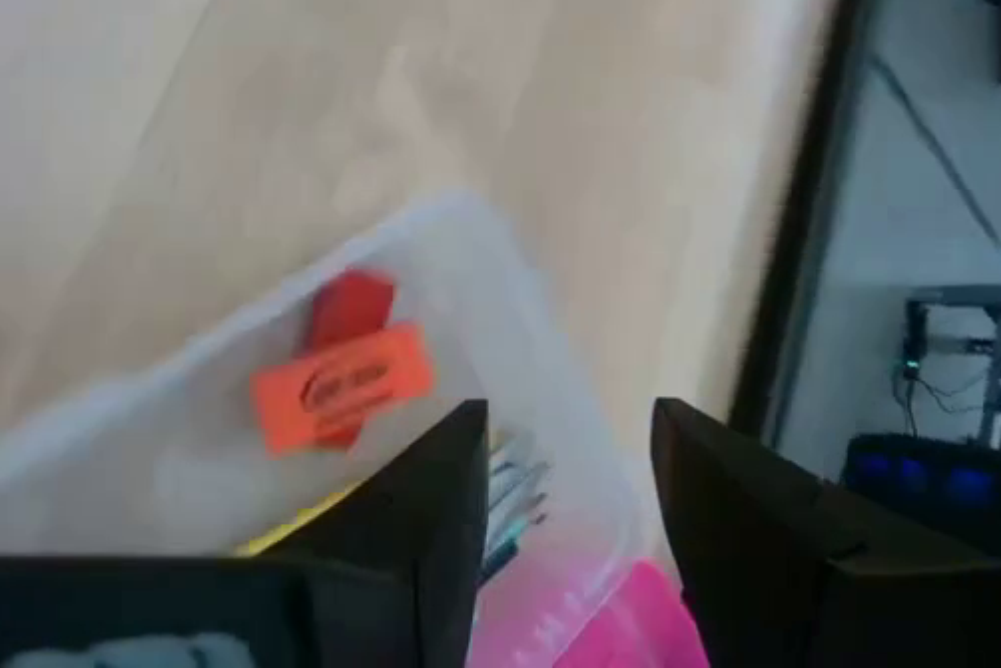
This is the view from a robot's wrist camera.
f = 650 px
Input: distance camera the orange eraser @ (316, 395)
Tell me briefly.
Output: 161 millimetres, roughly.
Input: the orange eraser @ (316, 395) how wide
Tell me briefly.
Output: Best guess: 21 millimetres.
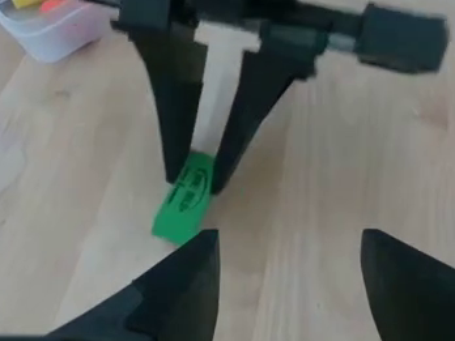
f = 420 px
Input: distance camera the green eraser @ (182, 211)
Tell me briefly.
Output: 204 millimetres, roughly.
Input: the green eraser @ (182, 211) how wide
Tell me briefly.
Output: Best guess: 19 millimetres.
